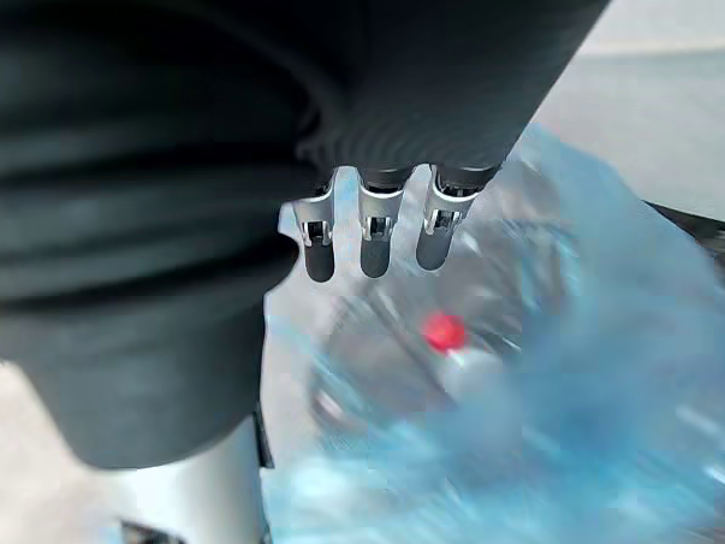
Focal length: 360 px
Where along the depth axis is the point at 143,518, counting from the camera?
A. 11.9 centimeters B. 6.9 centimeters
B.
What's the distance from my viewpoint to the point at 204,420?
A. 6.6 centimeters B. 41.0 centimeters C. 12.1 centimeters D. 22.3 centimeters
A.
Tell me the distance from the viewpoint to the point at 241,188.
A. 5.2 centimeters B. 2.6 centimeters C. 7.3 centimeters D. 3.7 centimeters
A.
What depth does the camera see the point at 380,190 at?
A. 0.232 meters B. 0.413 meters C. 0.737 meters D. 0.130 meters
D.
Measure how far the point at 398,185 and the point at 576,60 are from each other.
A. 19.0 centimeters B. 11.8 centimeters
A.
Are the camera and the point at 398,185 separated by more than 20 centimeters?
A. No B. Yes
A.
